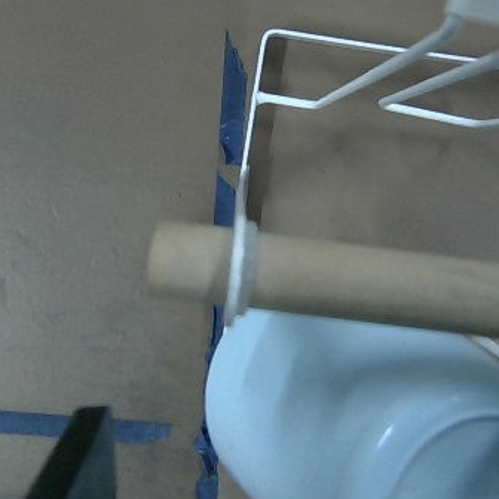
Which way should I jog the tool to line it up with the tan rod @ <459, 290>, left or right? Going by the photo, right.
